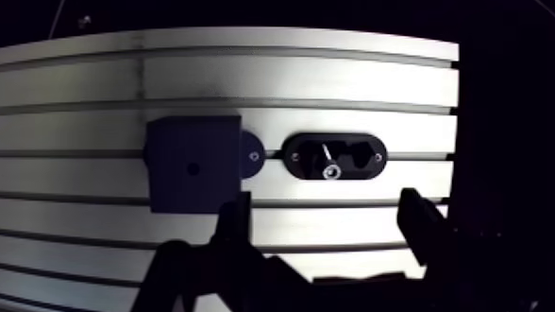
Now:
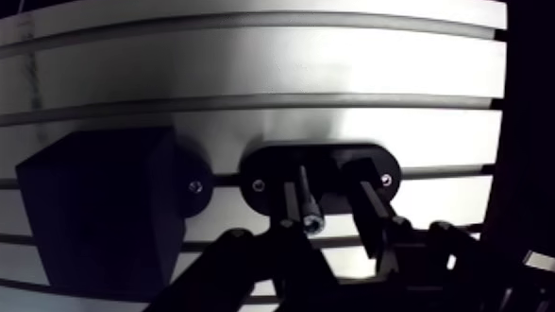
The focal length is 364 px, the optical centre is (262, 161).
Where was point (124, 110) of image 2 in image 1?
[206, 104]
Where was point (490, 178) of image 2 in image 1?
[451, 163]
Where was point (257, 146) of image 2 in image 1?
[294, 132]
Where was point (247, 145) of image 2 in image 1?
[288, 131]
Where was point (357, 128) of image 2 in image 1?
[359, 123]
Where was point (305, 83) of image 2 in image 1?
[326, 93]
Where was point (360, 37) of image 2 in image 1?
[361, 65]
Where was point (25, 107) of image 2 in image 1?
[131, 96]
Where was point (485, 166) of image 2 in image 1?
[448, 155]
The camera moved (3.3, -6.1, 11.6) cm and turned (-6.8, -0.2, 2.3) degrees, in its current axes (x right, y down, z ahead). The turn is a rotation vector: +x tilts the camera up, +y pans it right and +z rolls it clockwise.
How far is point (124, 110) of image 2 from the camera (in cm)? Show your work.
Match in image 1: (206, 104)
Lens distortion: too large to triangulate
Depth by eye ~ 22.1 cm
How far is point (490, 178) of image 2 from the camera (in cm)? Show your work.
Match in image 1: (451, 163)
Lens distortion: too large to triangulate
Depth by eye ~ 23.6 cm
